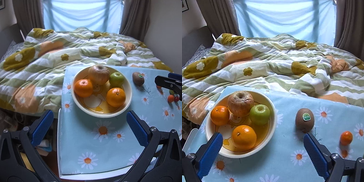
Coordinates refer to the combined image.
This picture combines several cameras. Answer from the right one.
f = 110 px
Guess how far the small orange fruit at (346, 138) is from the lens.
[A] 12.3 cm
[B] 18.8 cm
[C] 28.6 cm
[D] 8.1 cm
[B]

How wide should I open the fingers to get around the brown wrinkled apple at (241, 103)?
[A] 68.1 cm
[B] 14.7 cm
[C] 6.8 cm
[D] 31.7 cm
[C]

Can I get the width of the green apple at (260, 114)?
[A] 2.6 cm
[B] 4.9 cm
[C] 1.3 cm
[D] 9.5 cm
[B]

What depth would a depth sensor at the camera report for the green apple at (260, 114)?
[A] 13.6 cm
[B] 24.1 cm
[B]

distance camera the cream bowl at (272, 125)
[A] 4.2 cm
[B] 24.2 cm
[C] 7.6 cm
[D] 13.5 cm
[B]

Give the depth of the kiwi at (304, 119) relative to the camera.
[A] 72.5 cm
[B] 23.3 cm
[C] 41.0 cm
[B]

